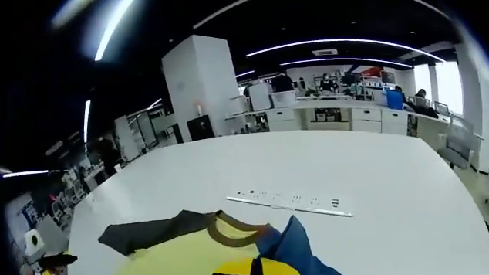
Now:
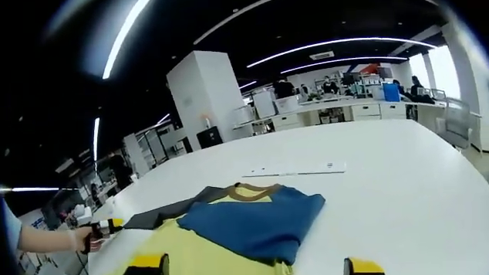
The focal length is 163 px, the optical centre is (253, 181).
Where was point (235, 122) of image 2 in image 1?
[228, 112]
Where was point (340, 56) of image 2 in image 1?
[343, 54]
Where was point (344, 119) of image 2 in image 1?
[341, 118]
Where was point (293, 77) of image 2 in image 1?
[292, 70]
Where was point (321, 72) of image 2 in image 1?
[321, 68]
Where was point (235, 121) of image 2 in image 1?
[228, 111]
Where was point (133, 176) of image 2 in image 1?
[116, 166]
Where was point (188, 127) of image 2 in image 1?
[179, 114]
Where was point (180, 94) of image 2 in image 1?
[174, 79]
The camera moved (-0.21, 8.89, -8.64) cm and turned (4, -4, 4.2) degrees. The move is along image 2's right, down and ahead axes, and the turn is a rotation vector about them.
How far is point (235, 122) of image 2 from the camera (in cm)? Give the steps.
Same point in image 1: (228, 112)
Lens distortion: too large to triangulate
Depth by eye ~ 270.6 cm
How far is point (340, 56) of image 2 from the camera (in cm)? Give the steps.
Same point in image 1: (343, 54)
Lens distortion: too large to triangulate
Depth by eye ~ 402.7 cm
